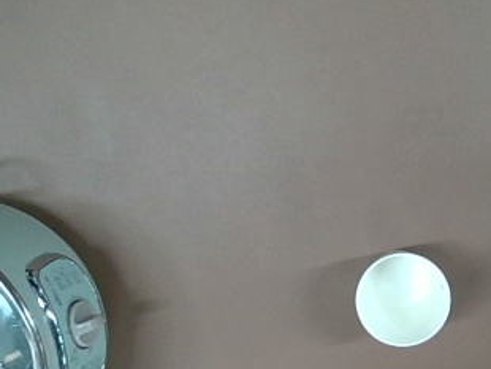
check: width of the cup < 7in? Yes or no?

Yes.

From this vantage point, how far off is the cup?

20.1in, roughly.

